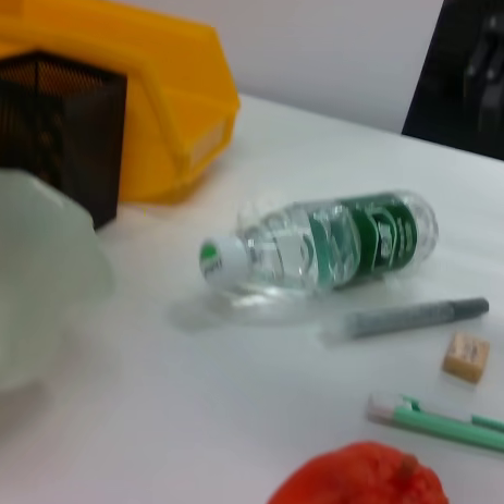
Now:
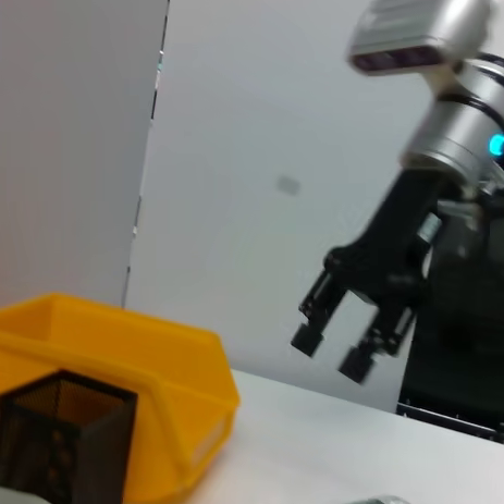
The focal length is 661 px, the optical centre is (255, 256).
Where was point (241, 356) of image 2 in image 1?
[238, 77]
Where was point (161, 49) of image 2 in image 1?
out of view
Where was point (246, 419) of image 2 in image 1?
[246, 135]
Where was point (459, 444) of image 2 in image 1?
[467, 163]
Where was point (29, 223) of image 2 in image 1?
out of view
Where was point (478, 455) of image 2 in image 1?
[485, 173]
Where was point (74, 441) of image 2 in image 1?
[58, 115]
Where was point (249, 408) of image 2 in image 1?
[249, 126]
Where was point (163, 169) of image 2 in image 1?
out of view
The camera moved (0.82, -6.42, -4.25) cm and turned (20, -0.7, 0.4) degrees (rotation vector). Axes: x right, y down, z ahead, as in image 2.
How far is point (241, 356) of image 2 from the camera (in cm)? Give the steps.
Match in image 1: (238, 77)
Lens distortion: small
Without the rotation = (238, 77) rotated by (-20, 0.7, -0.4) degrees = (246, 312)
Disparity in y = 312 - 356 = -44 px
Pixels from centre = 312 - 256 = 56 px
Depth = (focal length * move down - pixels from centre * move ahead) / disparity = (661 * (-6.42) - 56 * (-4.25)) / (-44) = (-4243.62 - (-238)) / (-44) = -4005.62 / (-44) = 91.0 cm
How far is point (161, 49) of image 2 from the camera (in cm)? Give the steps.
Match in image 1: out of view, so can't triangulate
Estimated depth: about 86.3 cm
